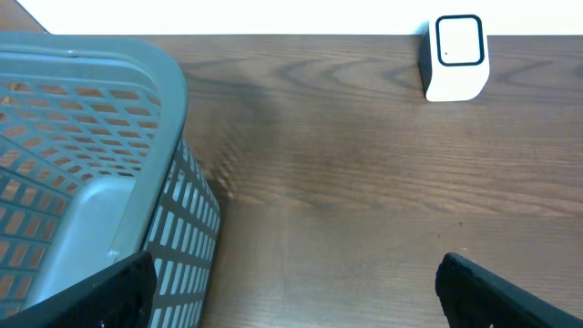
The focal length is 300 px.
end effector to the grey plastic shopping basket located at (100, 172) axial: 13 inches
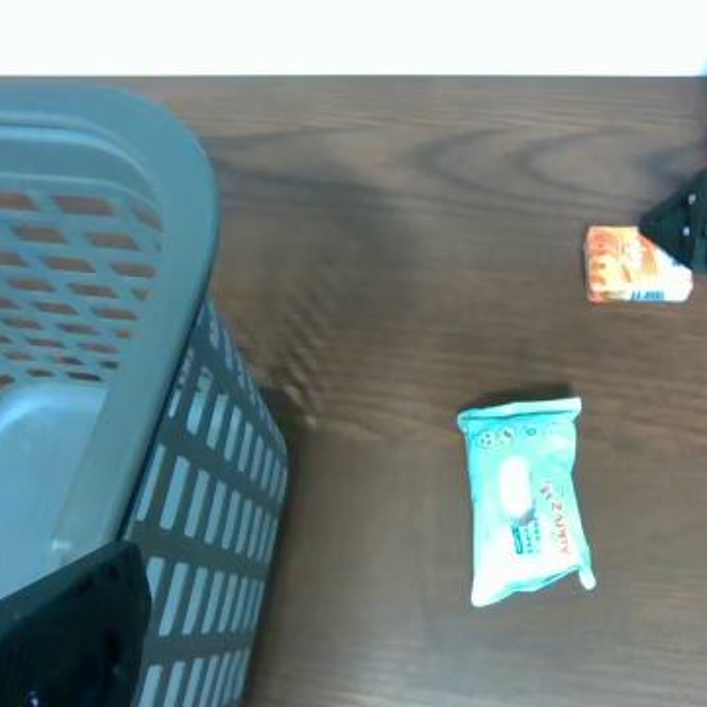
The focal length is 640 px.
end effector to the wipes pack axial: 9 inches
